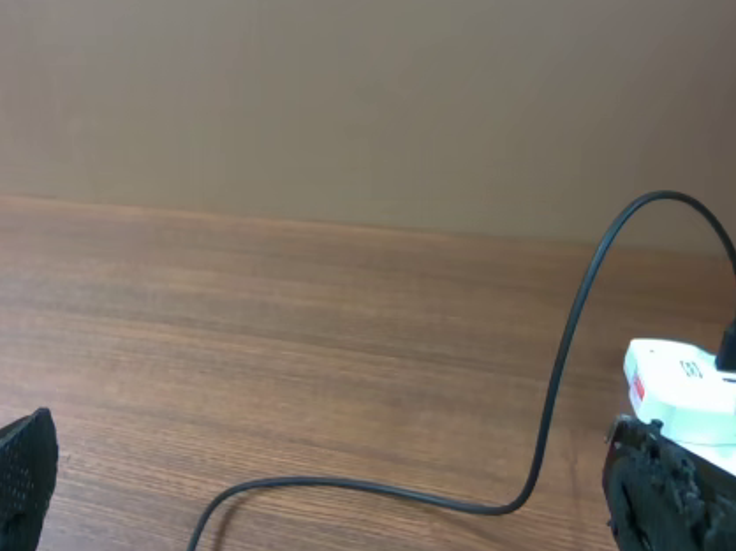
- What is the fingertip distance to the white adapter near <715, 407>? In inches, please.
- 11.6 in
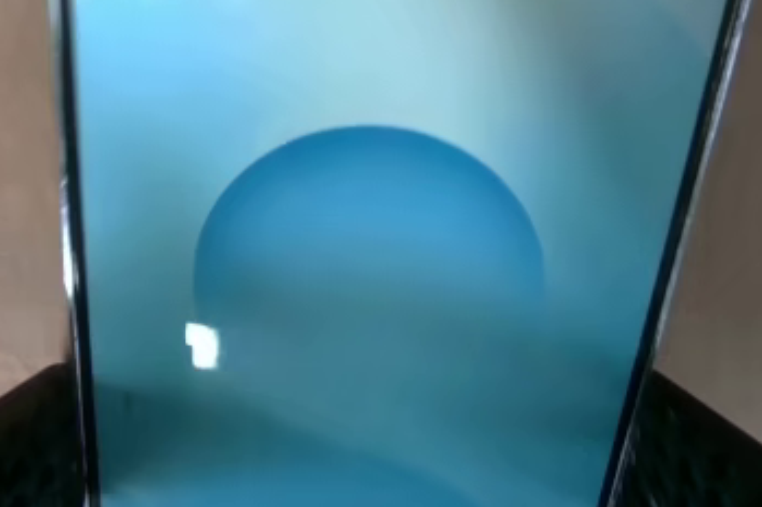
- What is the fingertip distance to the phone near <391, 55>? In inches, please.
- 2.0 in
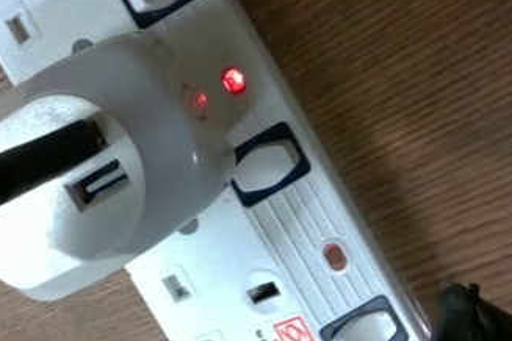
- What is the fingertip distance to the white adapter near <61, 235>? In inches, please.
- 1.4 in
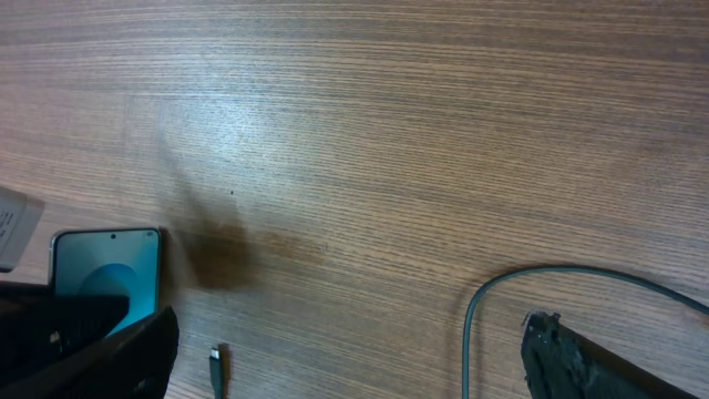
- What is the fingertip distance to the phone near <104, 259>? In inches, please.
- 8.8 in
